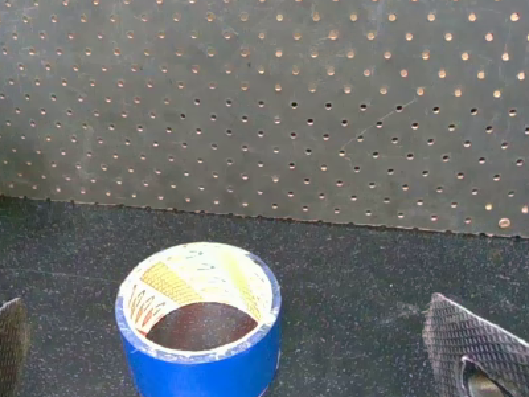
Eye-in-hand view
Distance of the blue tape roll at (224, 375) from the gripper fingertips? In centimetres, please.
14 cm
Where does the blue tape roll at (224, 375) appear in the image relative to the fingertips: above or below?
below
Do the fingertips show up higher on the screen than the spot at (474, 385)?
yes
